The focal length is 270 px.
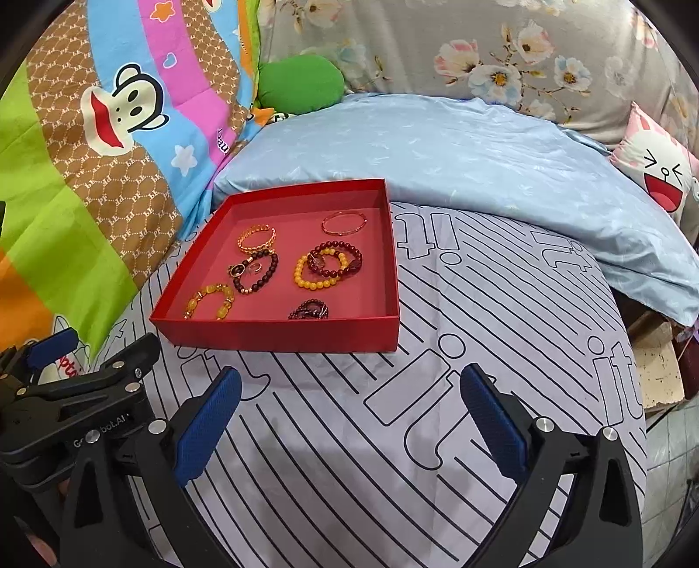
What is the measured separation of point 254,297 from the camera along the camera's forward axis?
0.287 m

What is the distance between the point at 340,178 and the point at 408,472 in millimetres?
396

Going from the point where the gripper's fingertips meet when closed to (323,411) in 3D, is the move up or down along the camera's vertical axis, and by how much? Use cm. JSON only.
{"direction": "down", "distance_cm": 5.7}

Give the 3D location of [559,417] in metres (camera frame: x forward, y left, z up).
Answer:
(0.162, -0.179, -0.106)

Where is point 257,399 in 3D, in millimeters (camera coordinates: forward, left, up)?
(210, 80, -90)

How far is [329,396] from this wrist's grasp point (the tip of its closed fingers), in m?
0.092

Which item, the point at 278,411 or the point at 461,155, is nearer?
the point at 278,411

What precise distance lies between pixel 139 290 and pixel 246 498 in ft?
1.131

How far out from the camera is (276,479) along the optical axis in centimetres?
16.5

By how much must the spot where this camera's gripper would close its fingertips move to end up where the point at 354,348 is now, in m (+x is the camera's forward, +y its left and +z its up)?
(0.095, -0.002, -0.009)

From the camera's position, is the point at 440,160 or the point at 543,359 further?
the point at 440,160

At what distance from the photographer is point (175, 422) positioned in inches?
2.47

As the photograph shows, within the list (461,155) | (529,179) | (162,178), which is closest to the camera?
(162,178)

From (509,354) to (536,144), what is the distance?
69.7cm

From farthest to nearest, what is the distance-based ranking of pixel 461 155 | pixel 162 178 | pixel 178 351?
pixel 461 155
pixel 162 178
pixel 178 351

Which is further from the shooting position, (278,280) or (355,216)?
(355,216)

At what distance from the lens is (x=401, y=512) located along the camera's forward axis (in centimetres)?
14.1

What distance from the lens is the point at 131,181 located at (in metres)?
0.298

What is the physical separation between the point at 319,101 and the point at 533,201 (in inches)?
32.69

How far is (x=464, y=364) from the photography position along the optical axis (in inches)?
8.40

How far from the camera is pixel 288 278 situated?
302 millimetres

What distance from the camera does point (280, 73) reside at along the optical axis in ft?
2.332

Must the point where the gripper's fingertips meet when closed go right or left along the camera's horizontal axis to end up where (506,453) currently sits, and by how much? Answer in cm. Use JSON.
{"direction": "right", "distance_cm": 4.7}

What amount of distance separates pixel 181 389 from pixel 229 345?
0.230ft

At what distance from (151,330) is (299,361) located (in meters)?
0.206

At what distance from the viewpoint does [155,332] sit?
10.43 inches

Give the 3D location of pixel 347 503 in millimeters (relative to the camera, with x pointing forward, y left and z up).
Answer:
(150, 2, -149)
